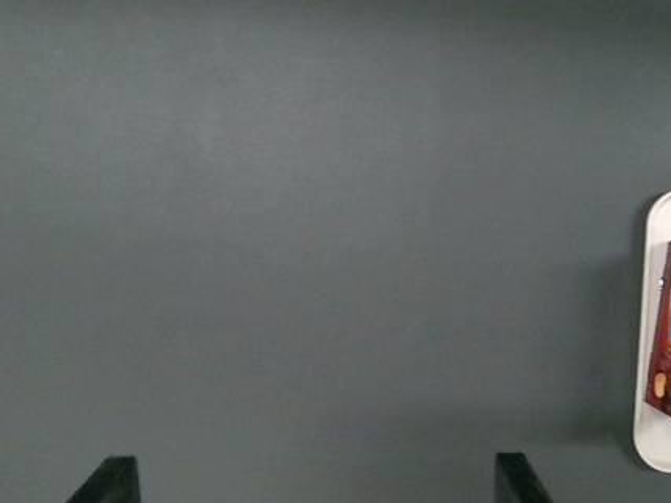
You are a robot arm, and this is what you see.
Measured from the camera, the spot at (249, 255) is 57.5cm away.
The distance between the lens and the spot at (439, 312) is 57.0cm.
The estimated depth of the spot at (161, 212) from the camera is 57.6cm.
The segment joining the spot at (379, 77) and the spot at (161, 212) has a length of 23.8cm.
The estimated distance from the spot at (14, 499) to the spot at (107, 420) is 12.5cm.
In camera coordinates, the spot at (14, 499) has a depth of 60.5cm.
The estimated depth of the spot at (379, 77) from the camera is 56.0cm.
